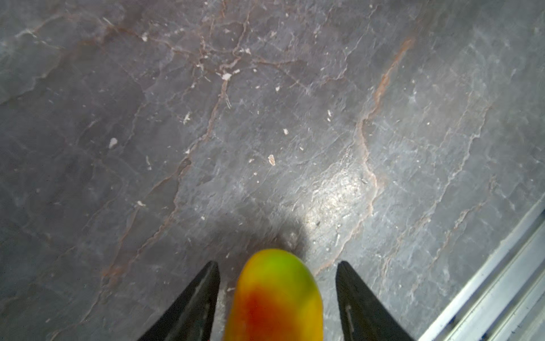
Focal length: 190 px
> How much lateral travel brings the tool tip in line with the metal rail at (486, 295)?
16.5 cm to the right.
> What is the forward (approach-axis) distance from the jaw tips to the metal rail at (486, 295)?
2.7 cm.
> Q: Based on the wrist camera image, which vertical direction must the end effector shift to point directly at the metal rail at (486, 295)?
Down.
